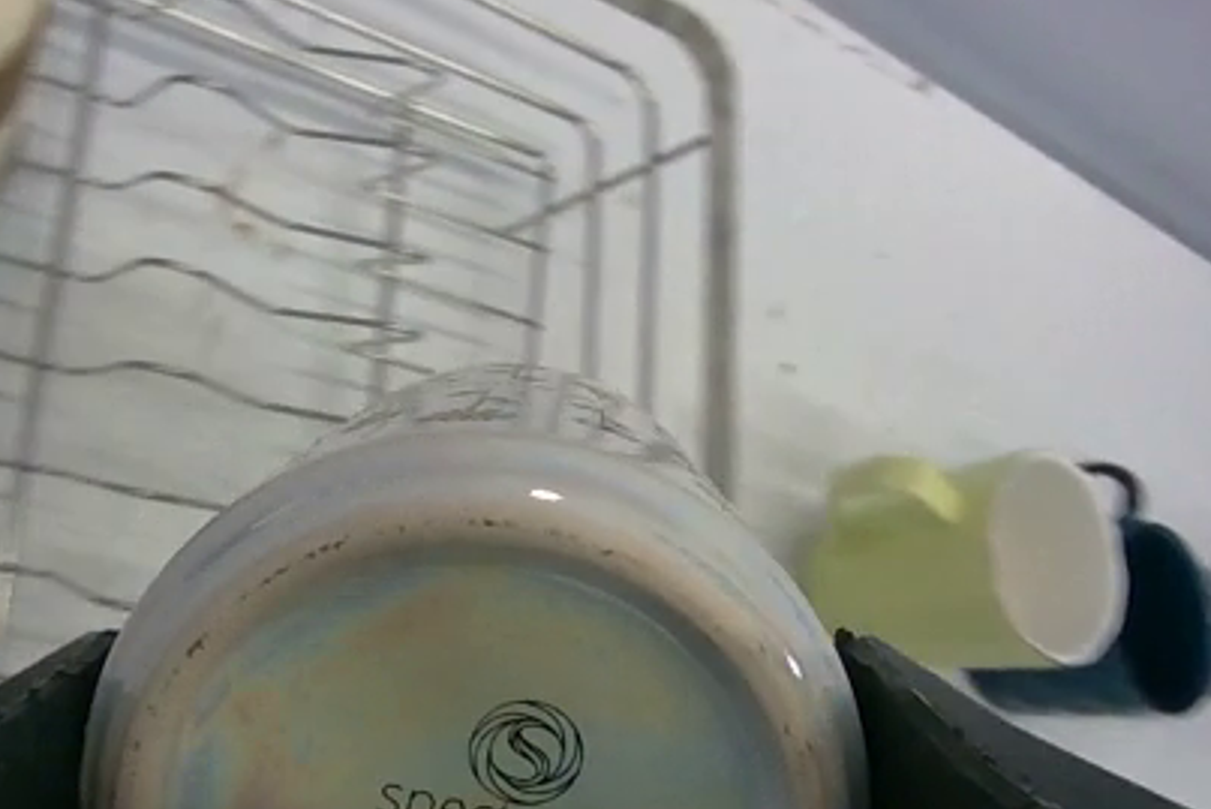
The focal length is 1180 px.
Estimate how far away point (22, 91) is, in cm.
29.4
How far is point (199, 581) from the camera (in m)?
0.118
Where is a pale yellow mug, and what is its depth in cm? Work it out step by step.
Position in the image: (984, 566)
Endpoints: (803, 559), (1122, 559)
Apparent size = 1122 - 803 = 319 px
True size ≈ 12.6 cm
Depth = focal length * true size / apparent size = 1180 * 12.6 / 319 = 46.6 cm
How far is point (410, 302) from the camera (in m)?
0.440
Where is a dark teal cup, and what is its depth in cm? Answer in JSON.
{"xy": [1158, 666], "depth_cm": 56.4}
